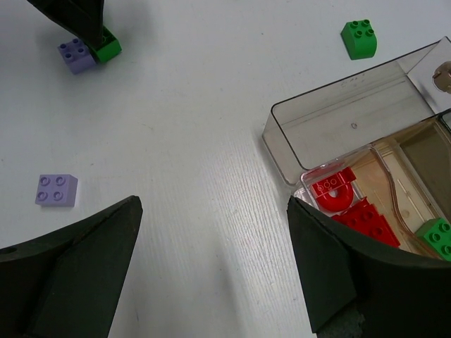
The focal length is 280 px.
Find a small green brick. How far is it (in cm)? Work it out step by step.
Location: (357, 33)
Endpoints: (353, 21), (365, 58)
Apparent size = √((365 − 353)² + (58 − 21)²) = 39 px
True size ≈ 5.2 cm
Distance from the camera = focal length × true size / apparent size = 280 × 5.2 / 39 = 37.3 cm
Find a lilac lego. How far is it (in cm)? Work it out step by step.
Location: (57, 189)
Endpoints: (56, 174), (56, 205)
Apparent size = 205 − 174 = 31 px
True size ≈ 3.2 cm
Distance from the camera = focal length × true size / apparent size = 280 × 3.2 / 31 = 28.9 cm
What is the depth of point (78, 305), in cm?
8.8
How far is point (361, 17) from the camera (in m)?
0.397
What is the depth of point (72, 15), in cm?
25.8
